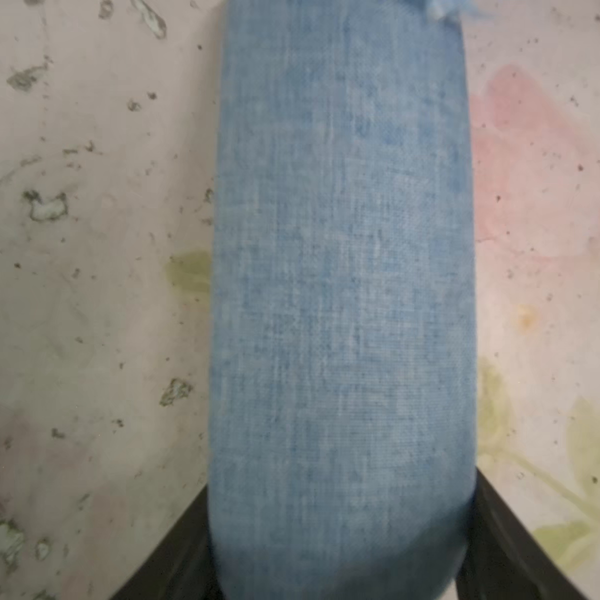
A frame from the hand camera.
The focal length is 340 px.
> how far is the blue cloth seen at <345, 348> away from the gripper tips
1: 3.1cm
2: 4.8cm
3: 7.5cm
2
